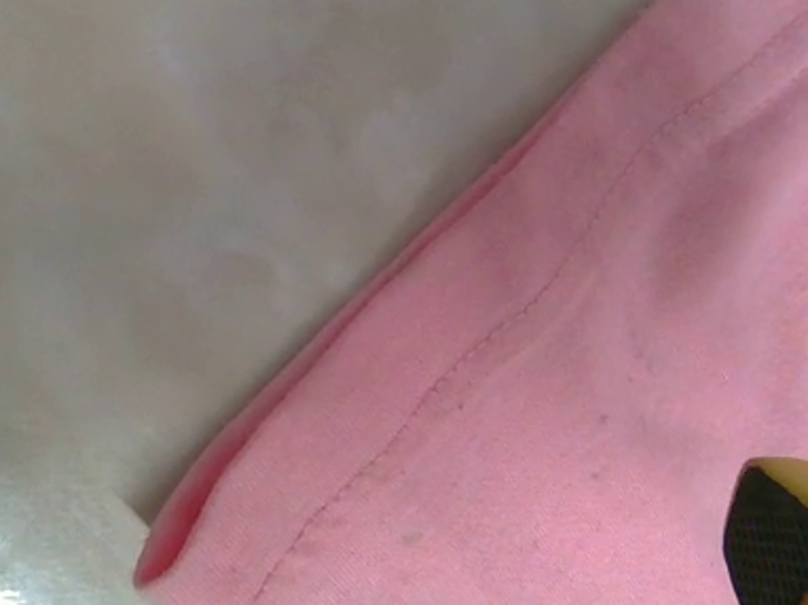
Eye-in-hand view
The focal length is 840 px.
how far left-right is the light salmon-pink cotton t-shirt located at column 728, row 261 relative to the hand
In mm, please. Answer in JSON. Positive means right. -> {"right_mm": 68}
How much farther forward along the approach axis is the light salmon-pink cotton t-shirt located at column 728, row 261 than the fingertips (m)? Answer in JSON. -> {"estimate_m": 0.049}
